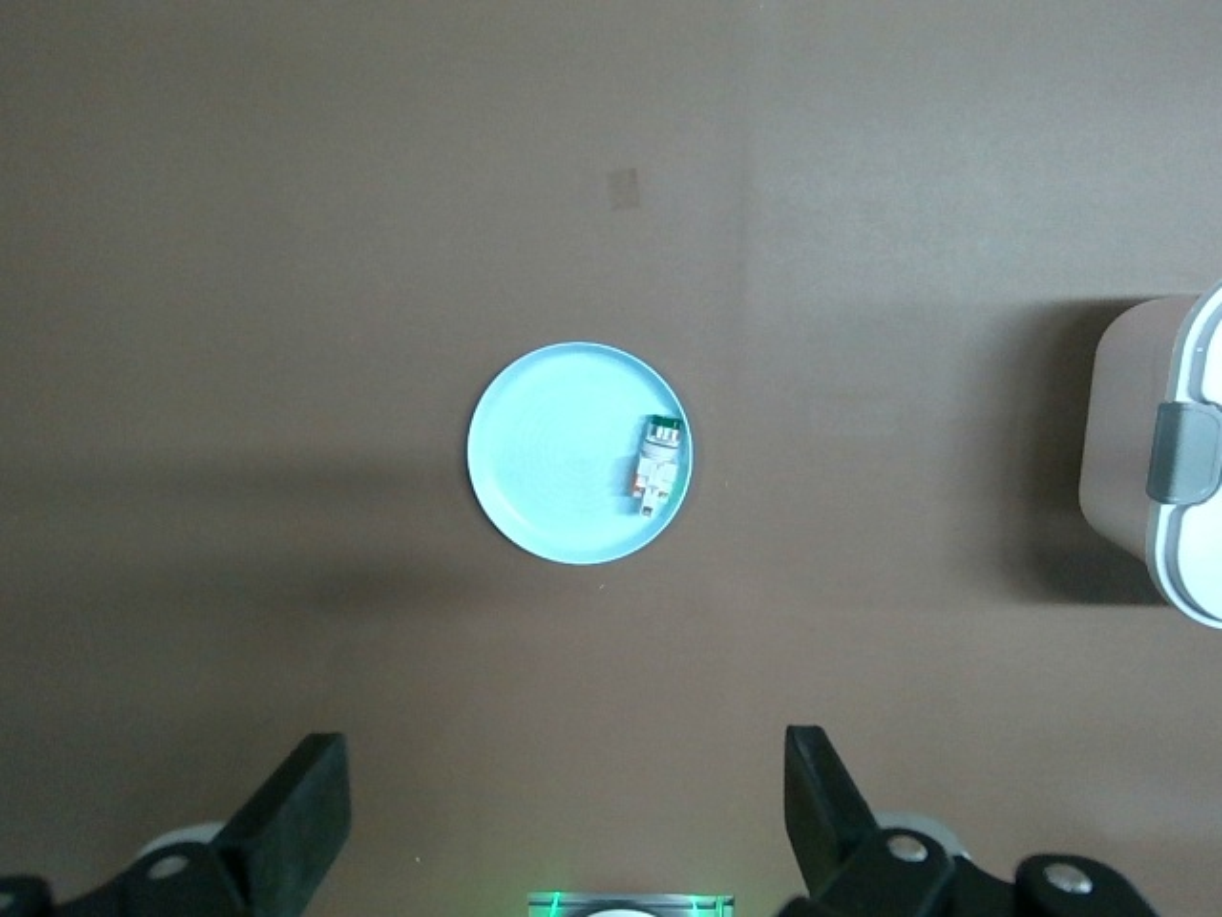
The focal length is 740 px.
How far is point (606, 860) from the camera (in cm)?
69.8
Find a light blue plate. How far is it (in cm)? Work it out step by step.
Position in the image: (558, 425)
Edges: (468, 452), (692, 452)
Size in pixels = 692 - 468 = 224 px
Actual size ≈ 18.6 cm
Distance from the camera = focal length * actual size / size in pixels = 740 * 18.6 / 224 = 61.4 cm
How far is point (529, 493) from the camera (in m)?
0.629
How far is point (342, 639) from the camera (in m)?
0.664
